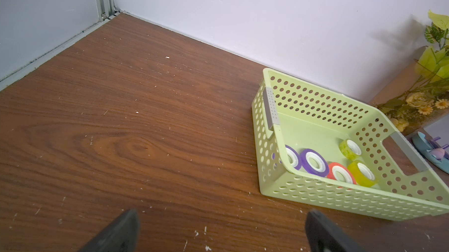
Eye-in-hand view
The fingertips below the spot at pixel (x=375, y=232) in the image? No.
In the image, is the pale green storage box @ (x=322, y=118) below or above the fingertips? The pale green storage box @ (x=322, y=118) appears above the fingertips in the image.
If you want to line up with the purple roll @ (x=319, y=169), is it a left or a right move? That's right.
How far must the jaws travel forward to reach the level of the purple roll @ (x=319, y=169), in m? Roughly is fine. I'd say 0.17 m.
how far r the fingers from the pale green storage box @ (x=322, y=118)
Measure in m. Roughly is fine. Approximately 0.39 m.
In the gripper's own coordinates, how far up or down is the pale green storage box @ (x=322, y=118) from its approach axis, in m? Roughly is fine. You'd move 0.09 m down.
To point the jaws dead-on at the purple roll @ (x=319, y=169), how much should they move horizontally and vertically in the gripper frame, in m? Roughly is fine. The gripper should go 0.17 m right and 0.12 m down.
